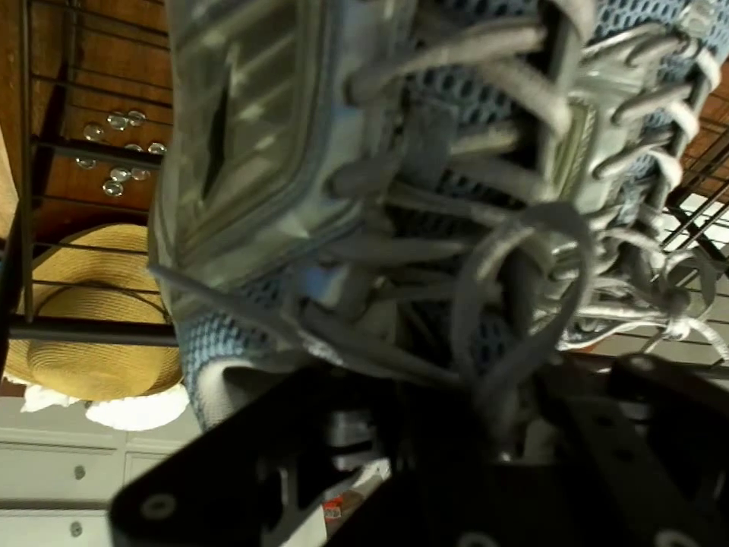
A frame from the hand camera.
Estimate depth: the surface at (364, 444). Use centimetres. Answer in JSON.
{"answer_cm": 12.3}

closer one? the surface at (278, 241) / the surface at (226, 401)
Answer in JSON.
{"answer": "surface at (278, 241)"}

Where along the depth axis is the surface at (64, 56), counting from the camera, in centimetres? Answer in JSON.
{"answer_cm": 48.0}

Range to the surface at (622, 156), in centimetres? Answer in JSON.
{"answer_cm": 18.3}

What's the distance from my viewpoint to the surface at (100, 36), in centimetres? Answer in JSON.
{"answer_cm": 48.1}

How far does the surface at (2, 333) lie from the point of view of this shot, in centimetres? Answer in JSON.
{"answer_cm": 29.0}

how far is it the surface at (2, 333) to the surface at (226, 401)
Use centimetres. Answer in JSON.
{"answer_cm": 22.4}

